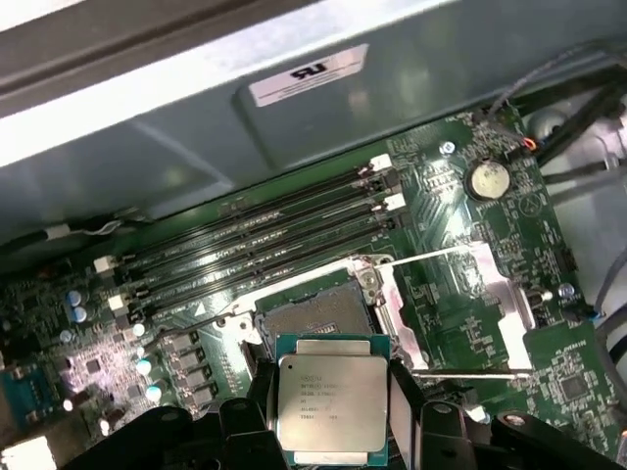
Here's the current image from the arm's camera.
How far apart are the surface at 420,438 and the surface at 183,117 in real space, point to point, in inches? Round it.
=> 4 in
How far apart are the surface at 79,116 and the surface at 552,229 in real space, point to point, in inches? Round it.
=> 9 in
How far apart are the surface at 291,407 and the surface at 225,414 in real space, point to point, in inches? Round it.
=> 2 in
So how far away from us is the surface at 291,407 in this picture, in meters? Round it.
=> 0.15 m
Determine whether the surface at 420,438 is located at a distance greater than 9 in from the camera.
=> Nope
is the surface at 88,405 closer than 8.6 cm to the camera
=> Nope
